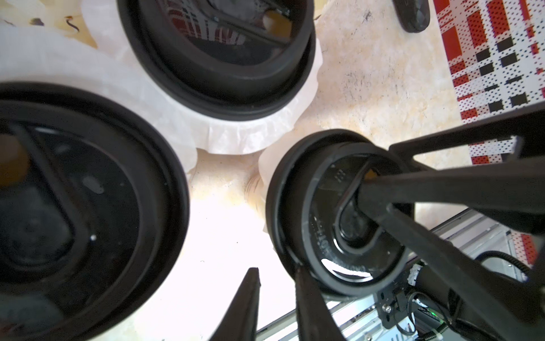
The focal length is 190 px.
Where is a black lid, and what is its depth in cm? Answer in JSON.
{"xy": [233, 71], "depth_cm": 6.7}
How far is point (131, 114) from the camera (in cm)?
6.8
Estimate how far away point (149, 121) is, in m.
0.074
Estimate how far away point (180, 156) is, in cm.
8.1
